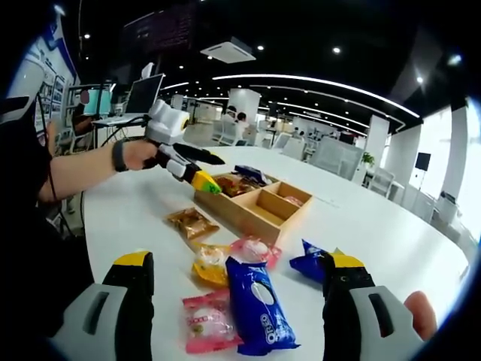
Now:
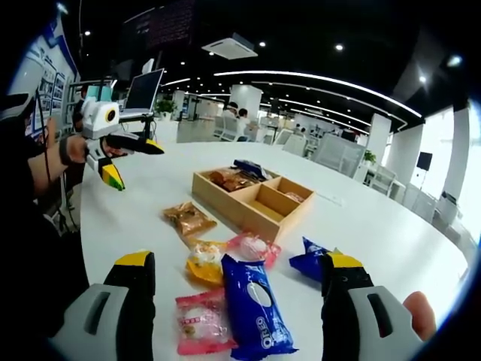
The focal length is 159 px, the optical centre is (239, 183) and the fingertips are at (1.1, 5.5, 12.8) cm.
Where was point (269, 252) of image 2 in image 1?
[270, 254]
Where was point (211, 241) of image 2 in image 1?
[215, 244]
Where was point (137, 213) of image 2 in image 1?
[141, 218]
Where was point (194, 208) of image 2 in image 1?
[197, 213]
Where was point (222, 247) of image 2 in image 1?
[226, 250]
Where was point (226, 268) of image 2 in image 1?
[230, 269]
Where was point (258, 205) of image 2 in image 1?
[259, 210]
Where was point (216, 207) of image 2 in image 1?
[219, 212]
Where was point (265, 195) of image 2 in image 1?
[266, 200]
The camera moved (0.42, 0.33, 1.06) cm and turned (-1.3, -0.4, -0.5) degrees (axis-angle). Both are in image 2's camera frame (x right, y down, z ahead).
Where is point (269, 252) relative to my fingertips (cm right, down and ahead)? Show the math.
Same point in image 1: (270, 254)
Lens distortion: small
With the camera's turn undone = (270, 254) rotated by (1.3, 0.4, 0.5) degrees = (270, 250)
Shift in y = 250 - 252 = -2 px, too small to triangulate
Depth by eye ≈ 19.8 cm
Right of the camera ≈ 4.1 cm
Down from the camera ≈ 9.4 cm
From the fingertips = (right, down, depth) - fingertips = (4.1, 9.4, 19.8) - (1.1, 5.5, 12.8) = (3.0, 3.9, 7.0) cm
Would closing now pinch that exact spot? no
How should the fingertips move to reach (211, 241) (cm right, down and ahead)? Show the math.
Same point in image 1: (215, 244)
Lens distortion: small
With the camera's turn undone = (215, 244) rotated by (1.3, 0.4, 0.5) degrees = (216, 240)
Shift in x = 216 - 211 = 5 px, too small to triangulate
Depth by eye ≈ 21.6 cm
Right of the camera ≈ -4.0 cm
Down from the camera ≈ 8.4 cm
From the fingertips = (right, down, depth) - fingertips = (-4.0, 8.4, 21.6) - (1.1, 5.5, 12.8) = (-5.1, 2.9, 8.8) cm
Would closing now pinch that exact spot? no
